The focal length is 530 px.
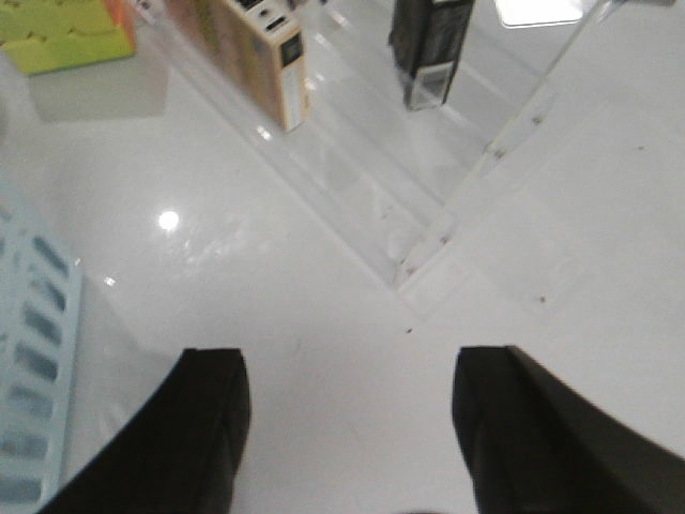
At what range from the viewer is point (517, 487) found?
7.6 cm

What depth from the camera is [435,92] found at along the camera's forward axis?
0.29 m

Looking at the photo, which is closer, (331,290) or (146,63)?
(331,290)

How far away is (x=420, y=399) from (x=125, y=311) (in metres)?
0.19

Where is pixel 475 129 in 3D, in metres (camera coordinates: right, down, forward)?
(0.102, -0.087, 0.397)

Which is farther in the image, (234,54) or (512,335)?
(234,54)

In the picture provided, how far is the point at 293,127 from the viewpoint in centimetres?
38.8

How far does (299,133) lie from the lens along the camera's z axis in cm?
39.3

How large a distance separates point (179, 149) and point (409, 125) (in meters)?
0.17

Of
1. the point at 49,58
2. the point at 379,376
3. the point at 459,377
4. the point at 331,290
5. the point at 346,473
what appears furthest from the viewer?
the point at 49,58

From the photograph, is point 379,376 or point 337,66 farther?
point 337,66

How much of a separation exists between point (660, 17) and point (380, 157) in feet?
0.91

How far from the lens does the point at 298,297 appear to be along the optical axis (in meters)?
0.34

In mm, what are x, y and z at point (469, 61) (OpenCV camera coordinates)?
(104, -146, 423)

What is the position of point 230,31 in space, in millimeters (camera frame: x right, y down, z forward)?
(-72, -141, 350)

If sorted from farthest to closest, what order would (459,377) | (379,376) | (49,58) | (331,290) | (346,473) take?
1. (49,58)
2. (331,290)
3. (379,376)
4. (346,473)
5. (459,377)

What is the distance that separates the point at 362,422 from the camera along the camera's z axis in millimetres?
311

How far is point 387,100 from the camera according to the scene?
16.03 inches

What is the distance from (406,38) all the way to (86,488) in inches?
10.29

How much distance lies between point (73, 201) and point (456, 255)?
267 millimetres

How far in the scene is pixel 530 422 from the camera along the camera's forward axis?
0.09 meters

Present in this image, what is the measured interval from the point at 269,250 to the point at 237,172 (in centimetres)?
6.6

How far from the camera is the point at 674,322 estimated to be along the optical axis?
0.33 metres
